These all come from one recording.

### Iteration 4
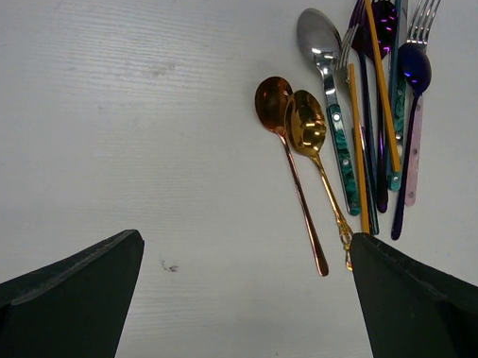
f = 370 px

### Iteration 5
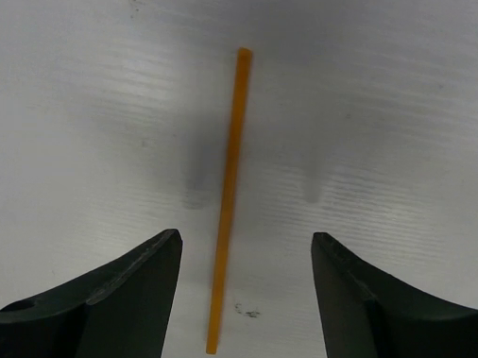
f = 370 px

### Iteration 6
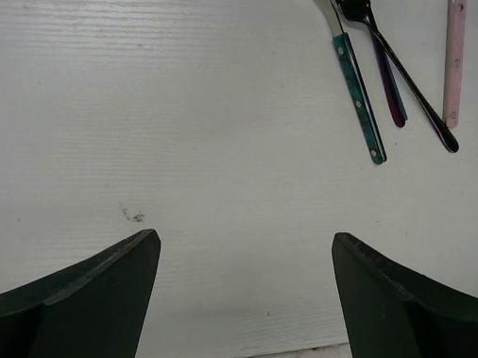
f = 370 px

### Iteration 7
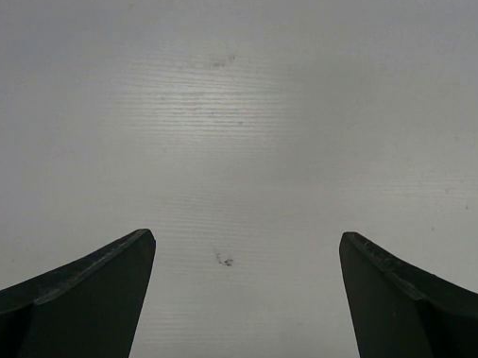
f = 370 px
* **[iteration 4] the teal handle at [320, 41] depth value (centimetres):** 35.7
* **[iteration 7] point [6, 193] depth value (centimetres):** 34.8
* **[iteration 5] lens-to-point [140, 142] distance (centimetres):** 14.4
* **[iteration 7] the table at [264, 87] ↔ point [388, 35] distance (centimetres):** 13.2
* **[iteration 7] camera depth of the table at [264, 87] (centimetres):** 35.2
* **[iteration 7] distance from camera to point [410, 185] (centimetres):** 33.9
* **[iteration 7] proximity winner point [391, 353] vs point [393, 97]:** point [391, 353]
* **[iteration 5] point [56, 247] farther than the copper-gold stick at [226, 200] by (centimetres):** 2.8
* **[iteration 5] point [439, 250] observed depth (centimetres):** 16.5
